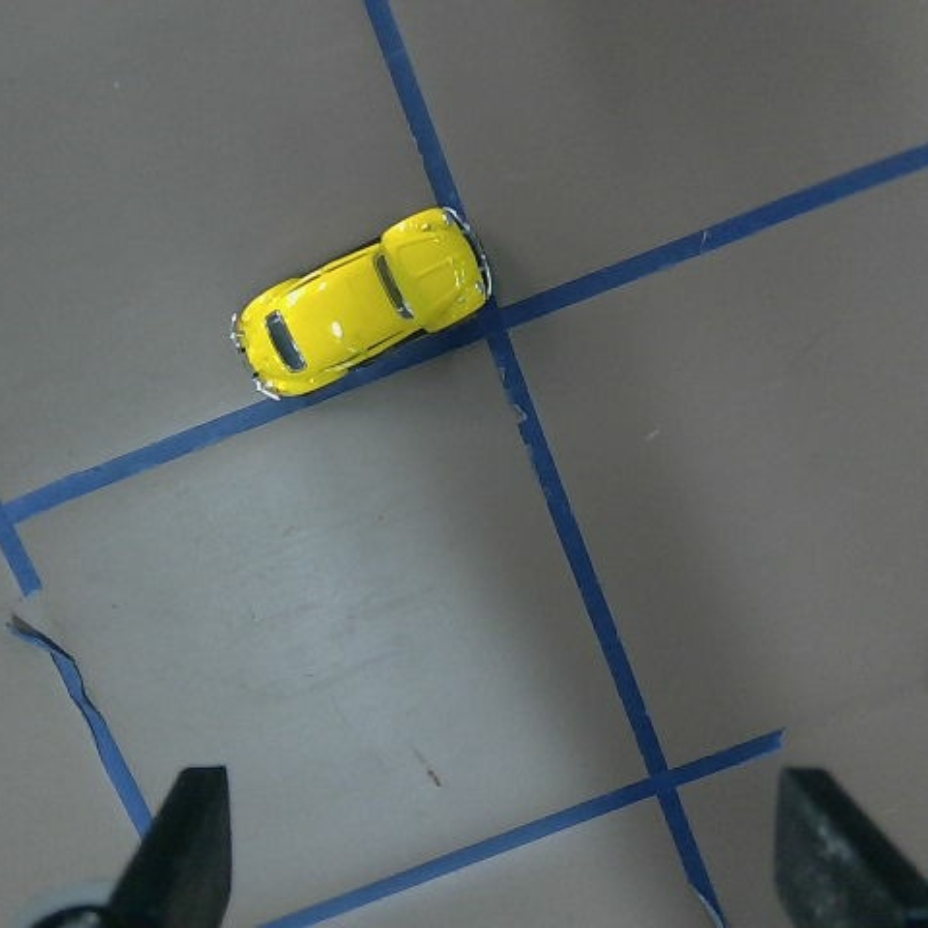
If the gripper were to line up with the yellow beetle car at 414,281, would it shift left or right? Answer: left
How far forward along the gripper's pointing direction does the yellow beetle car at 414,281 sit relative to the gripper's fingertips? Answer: 0.188 metres
